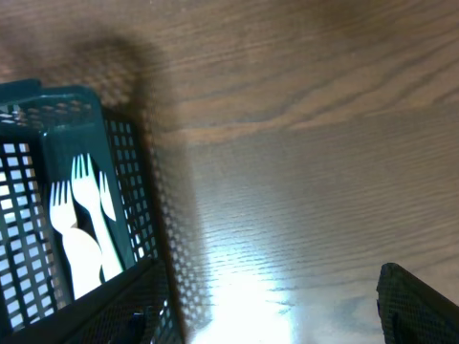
tool tip to the white fork at [86, 194] along axis: 195 mm.
sideways offset of the black basket at [35, 125] from fingertips: 222 mm to the left.
lateral move to align with the white fork at [86, 194]: 183 mm to the left.
jaw tips to the black basket at [35, 125] forward along the gripper's axis: 208 mm.
